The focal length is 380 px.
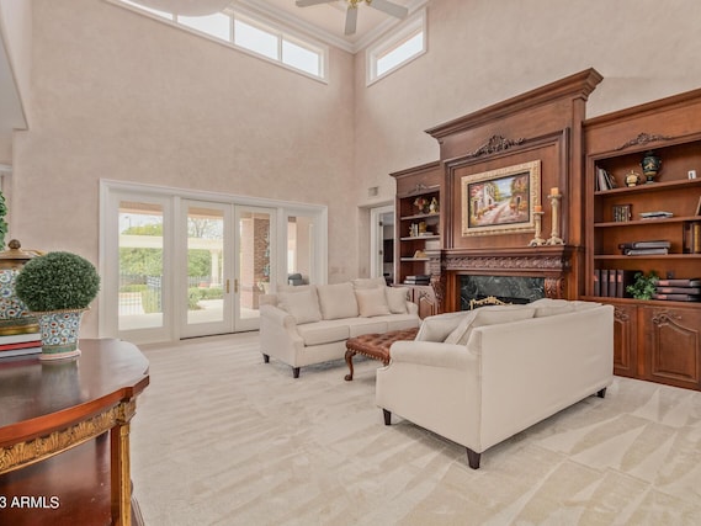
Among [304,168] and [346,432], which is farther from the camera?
[304,168]

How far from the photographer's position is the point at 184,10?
3200mm

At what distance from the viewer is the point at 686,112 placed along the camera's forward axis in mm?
3435

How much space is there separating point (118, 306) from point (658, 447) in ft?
20.3

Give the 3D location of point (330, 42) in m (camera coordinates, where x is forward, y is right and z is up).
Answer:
(7.55, -0.38, 4.40)

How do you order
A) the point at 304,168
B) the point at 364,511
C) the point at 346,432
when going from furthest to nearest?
the point at 304,168
the point at 346,432
the point at 364,511

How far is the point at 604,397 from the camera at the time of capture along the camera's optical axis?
3190 millimetres

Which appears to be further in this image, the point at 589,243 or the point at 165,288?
the point at 165,288

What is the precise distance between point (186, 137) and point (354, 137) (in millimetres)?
3369

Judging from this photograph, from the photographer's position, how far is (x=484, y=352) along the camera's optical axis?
2066mm

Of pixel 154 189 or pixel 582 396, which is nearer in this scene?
pixel 582 396

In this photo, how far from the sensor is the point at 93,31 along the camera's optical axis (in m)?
5.30

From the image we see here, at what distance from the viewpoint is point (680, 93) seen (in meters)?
3.56

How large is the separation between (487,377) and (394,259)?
4.96 metres

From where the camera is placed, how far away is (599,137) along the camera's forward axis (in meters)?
4.01

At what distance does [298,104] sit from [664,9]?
545 centimetres

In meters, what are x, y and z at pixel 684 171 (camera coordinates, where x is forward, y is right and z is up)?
(3.64, 3.36, 0.92)

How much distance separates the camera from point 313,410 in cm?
304

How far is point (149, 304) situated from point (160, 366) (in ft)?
5.26

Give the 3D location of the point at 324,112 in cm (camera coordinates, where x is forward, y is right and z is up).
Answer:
(756, -50, 301)

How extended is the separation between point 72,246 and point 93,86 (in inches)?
86.5

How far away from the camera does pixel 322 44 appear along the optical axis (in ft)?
24.6

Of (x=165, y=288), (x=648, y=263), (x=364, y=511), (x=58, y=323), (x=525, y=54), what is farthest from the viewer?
(x=165, y=288)
